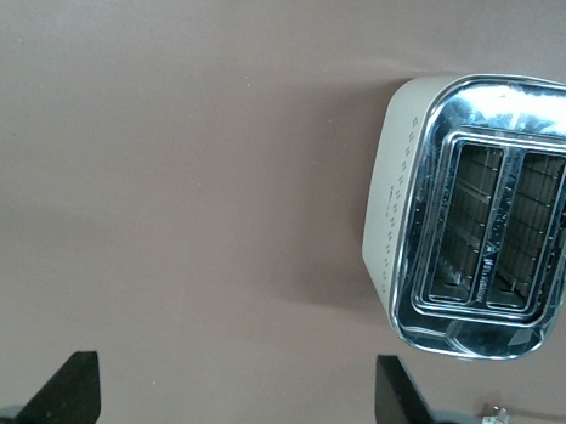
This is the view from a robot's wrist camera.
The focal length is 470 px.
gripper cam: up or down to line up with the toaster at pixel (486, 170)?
up

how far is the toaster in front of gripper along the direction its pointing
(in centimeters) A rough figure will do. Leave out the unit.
26

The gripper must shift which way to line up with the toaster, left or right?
right

